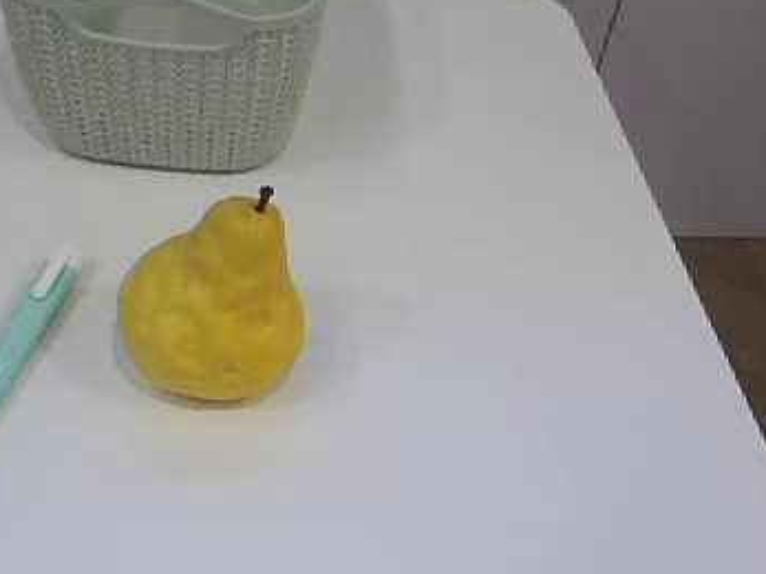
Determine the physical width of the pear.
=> 70 mm.
